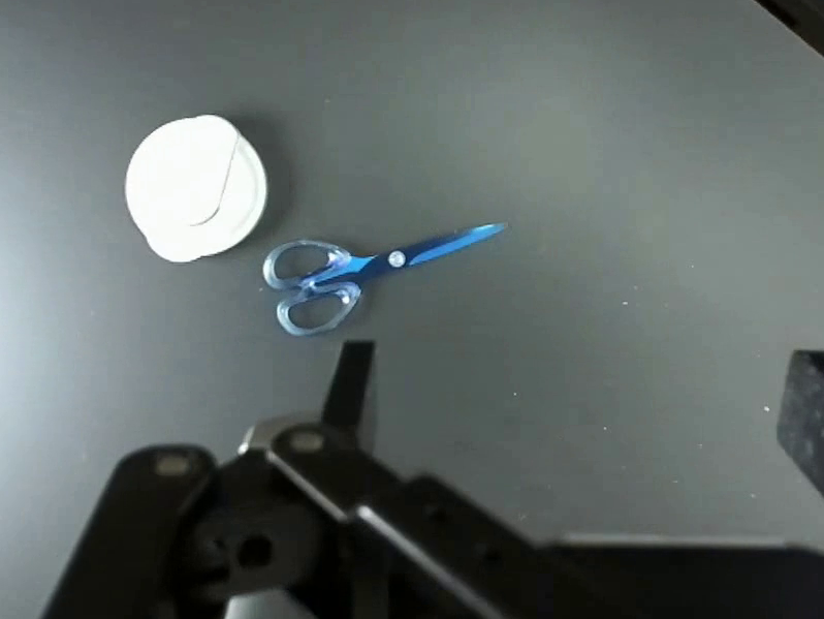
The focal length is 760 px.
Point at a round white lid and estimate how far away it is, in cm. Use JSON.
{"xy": [196, 187], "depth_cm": 47.9}
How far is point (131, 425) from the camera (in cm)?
49.8
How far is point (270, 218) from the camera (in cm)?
49.8
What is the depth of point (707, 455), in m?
0.516
